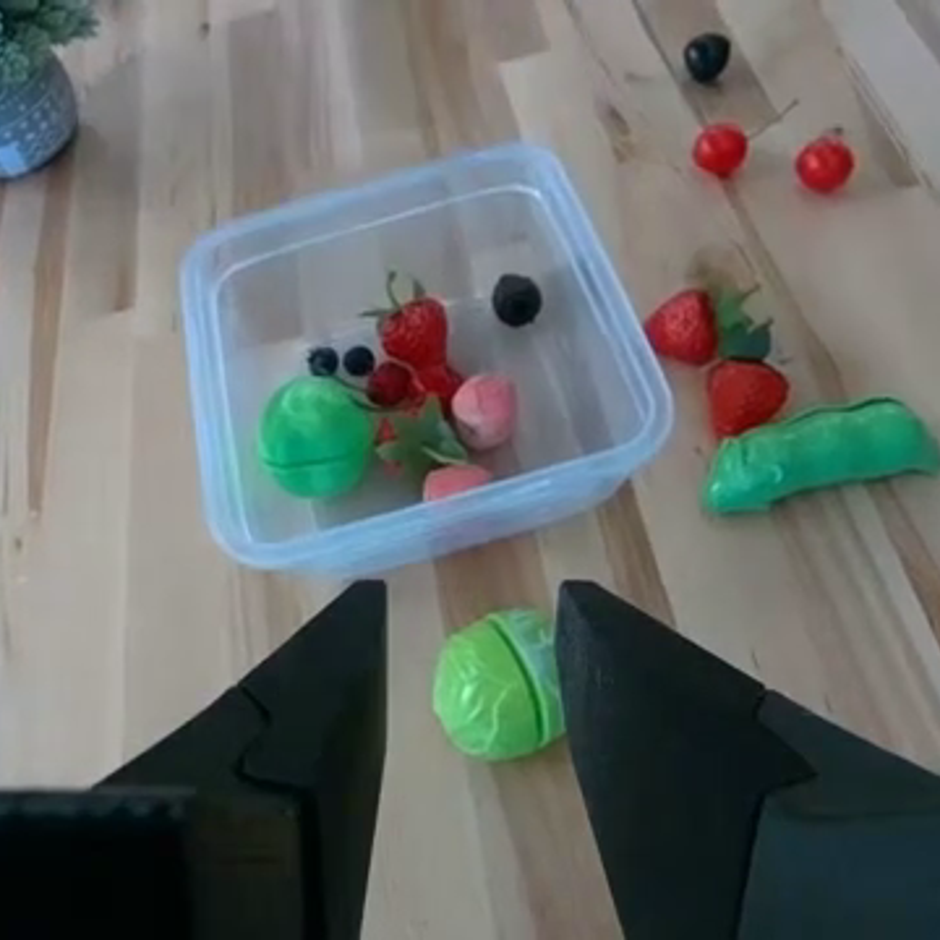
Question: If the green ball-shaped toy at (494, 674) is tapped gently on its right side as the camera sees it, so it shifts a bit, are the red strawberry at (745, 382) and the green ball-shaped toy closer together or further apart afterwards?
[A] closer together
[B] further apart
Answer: [B]

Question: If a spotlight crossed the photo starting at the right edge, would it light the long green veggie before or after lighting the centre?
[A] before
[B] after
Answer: [A]

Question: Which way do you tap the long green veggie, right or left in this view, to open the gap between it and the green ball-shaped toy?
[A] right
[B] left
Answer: [A]

